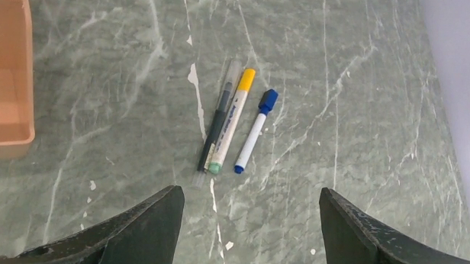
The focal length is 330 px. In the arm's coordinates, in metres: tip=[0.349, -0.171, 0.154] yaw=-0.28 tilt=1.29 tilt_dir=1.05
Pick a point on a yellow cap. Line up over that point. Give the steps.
Yellow cap: pixel (248, 74)
Spot straight below the gripper: (140, 220)
Gap right in the image: about 0.089 m
Gap up in the image: about 0.160 m
Image right, in the arm's axes = (cos(yaw), sin(yaw)) = (cos(-0.28), sin(-0.28)) = (0.961, -0.276)
Image up, in the arm's axes = (-sin(yaw), cos(yaw)) = (0.276, 0.961)
Move = gap right * image right + gap up * image up = 0.089 * (0.961, -0.276) + 0.160 * (0.276, 0.961) = (0.130, 0.129) m
Target = tip + move = (0.349, -0.171) + (0.130, 0.129) = (0.479, -0.042) m
Length of the move = sqrt(0.130^2 + 0.129^2) = 0.183 m
Lined up before moving (within 0.02 m)? 0.183 >= 0.02, so no
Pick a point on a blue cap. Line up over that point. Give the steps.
Blue cap: pixel (266, 104)
Spot straight below the gripper: (140, 220)
Gap right in the image: about 0.114 m
Gap up in the image: about 0.132 m
Image right, in the arm's axes = (cos(yaw), sin(yaw)) = (cos(-0.28), sin(-0.28)) = (0.961, -0.276)
Image up, in the arm's axes = (-sin(yaw), cos(yaw)) = (0.276, 0.961)
Move = gap right * image right + gap up * image up = 0.114 * (0.961, -0.276) + 0.132 * (0.276, 0.961) = (0.146, 0.095) m
Target = tip + move = (0.349, -0.171) + (0.146, 0.095) = (0.495, -0.076) m
Length of the move = sqrt(0.146^2 + 0.095^2) = 0.174 m
Lined up before moving (within 0.02 m)? 0.174 >= 0.02, so no
